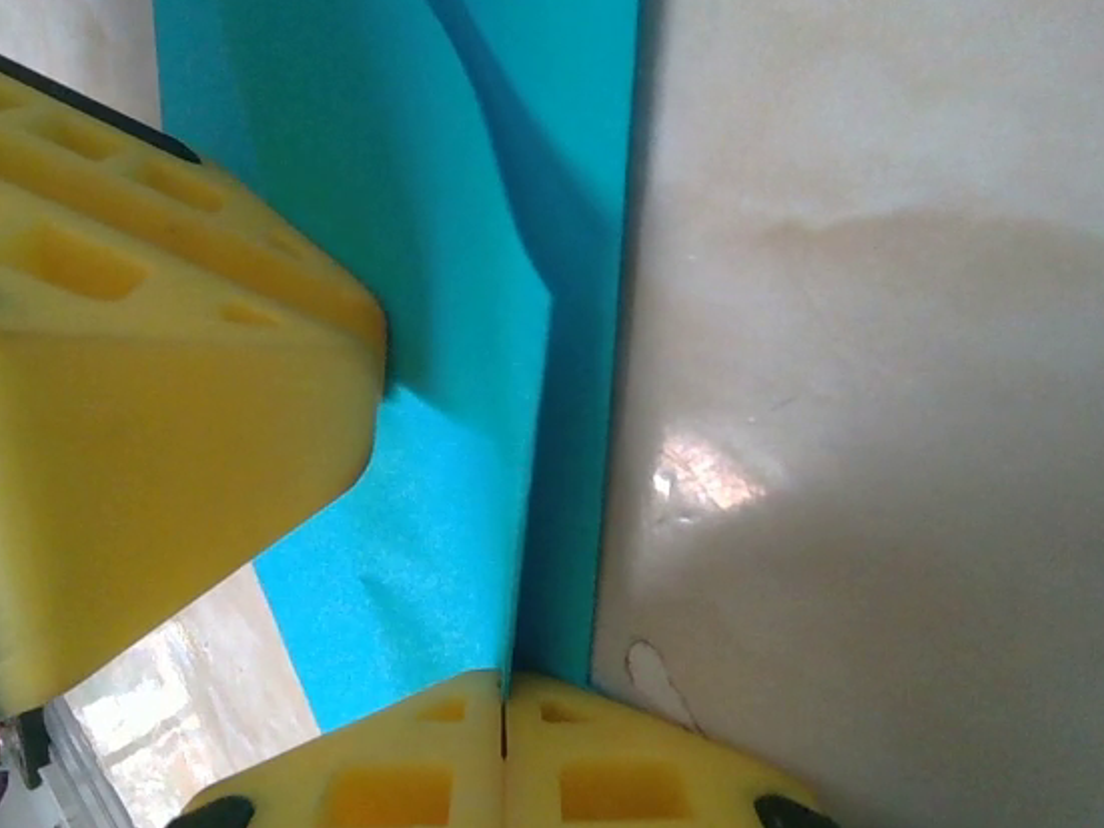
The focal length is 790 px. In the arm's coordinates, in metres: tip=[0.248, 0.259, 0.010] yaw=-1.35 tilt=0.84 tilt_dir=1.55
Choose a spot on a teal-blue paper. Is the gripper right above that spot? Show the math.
Teal-blue paper: pixel (413, 87)
Going straight down, the gripper lands at: (503, 713)
Offset right in the image ≈ -0.010 m
Offset up in the image ≈ 0.070 m
Image right, in the arm's axes = (cos(yaw), sin(yaw)) = (cos(-1.35), sin(-1.35)) = (0.219, -0.976)
Image up, in the arm's axes = (-sin(yaw), cos(yaw)) = (0.976, 0.219)
Move = offset right × image right + offset up × image up = -0.010 × (0.219, -0.976) + 0.070 × (0.976, 0.219) = (0.066, 0.025) m
New position = tip + move = (0.248, 0.259) + (0.066, 0.025) = (0.314, 0.284) m
Distance to move = √(0.066² + 0.025²) = 0.071 m
Lined up (within 0.02 m)? 0.071 ≥ 0.02, so no
